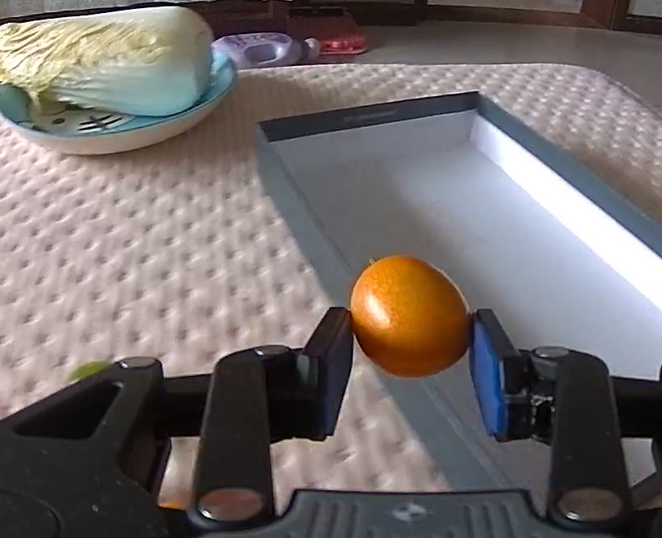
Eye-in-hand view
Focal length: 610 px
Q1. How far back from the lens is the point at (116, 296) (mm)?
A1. 313

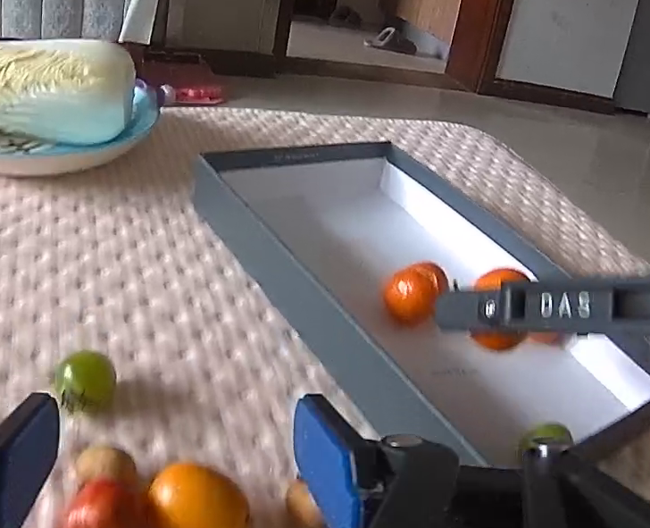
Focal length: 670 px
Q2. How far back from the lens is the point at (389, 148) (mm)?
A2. 539

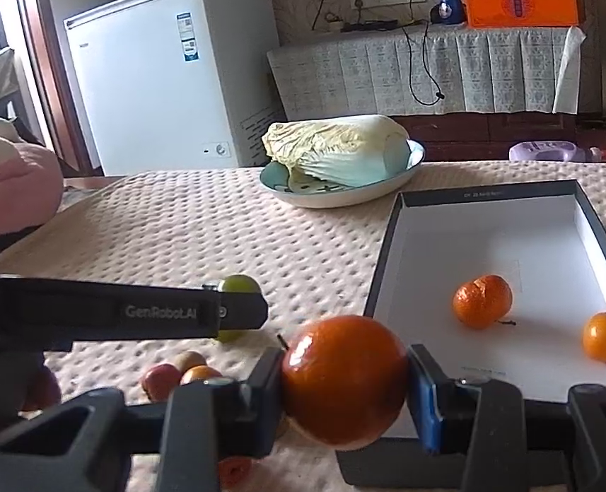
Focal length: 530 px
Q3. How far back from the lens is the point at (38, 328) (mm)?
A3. 152

